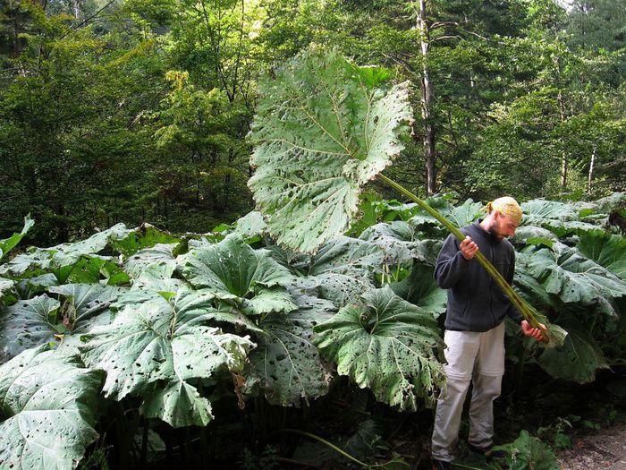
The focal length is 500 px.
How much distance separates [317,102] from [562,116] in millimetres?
17044

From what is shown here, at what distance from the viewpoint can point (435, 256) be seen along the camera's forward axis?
3.16 metres

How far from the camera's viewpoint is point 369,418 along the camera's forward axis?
3.21 m

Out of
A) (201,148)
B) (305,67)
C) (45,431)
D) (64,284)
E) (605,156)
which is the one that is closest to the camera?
(45,431)

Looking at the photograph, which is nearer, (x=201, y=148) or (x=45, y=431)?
(x=45, y=431)

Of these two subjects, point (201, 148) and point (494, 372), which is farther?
point (201, 148)

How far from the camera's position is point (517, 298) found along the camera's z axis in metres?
2.45

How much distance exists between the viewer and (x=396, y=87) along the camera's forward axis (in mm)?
2303

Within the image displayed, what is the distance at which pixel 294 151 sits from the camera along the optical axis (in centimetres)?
249

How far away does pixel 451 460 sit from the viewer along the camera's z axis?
9.34ft

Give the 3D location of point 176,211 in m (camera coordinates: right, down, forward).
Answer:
(-3.17, -0.54, 11.55)

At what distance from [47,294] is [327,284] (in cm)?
165

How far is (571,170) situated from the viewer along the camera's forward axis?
18.1 m

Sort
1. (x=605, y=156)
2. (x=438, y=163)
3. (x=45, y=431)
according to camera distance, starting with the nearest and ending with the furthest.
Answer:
(x=45, y=431)
(x=605, y=156)
(x=438, y=163)

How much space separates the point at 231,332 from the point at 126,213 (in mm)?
8028

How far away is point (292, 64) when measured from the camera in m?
2.48

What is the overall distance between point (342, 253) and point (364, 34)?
14.3 m

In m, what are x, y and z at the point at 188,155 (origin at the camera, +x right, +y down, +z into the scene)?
(-2.90, -1.85, 11.53)

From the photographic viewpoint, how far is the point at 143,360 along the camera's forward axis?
6.40ft

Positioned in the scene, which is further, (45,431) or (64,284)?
(64,284)

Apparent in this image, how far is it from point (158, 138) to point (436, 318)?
8779 mm

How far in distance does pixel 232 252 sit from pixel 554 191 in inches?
597

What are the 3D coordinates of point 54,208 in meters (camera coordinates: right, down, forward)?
(-4.74, -0.49, 9.13)
